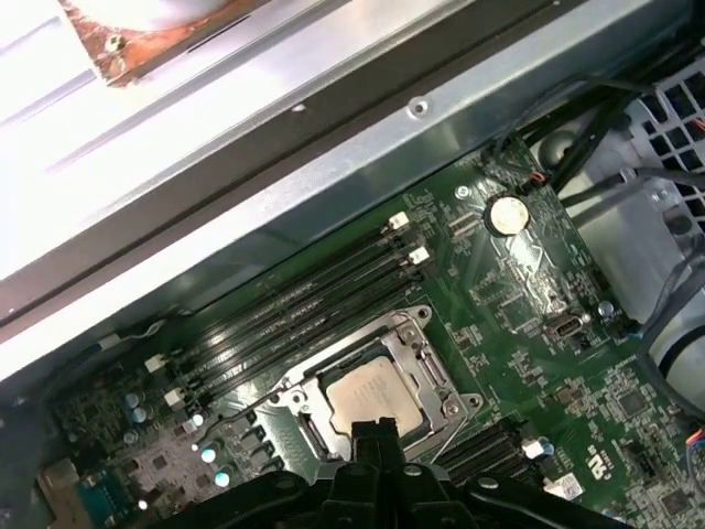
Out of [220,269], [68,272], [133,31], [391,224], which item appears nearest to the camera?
[68,272]

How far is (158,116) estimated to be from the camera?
26.9cm

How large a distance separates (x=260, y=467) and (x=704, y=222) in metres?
0.279

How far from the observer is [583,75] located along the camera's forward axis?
0.205 m

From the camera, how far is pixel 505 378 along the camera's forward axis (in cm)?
23.8

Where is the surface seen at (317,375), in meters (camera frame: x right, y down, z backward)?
(-0.017, 0.057, -0.235)

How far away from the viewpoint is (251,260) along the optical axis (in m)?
0.206

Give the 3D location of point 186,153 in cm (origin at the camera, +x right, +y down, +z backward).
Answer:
(-10.1, -7.1, -27.0)

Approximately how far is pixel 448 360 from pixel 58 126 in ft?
0.907

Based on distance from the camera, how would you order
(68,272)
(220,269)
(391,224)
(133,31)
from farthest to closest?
1. (133,31)
2. (391,224)
3. (220,269)
4. (68,272)

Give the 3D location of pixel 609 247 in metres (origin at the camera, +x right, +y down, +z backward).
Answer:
(0.150, -0.013, -0.251)

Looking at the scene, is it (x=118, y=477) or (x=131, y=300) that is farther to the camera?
(x=118, y=477)

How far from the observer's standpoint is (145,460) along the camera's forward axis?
24.2 cm

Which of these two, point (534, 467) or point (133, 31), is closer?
point (534, 467)

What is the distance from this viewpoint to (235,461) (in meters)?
0.240

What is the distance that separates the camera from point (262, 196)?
9.2cm

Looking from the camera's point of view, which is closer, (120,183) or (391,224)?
(391,224)

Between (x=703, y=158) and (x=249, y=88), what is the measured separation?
0.824ft

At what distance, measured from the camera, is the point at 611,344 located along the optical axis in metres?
0.237

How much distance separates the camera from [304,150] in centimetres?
9.2

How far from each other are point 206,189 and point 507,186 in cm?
19.1

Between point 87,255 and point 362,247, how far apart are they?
15.9cm

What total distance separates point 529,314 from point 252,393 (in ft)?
0.518
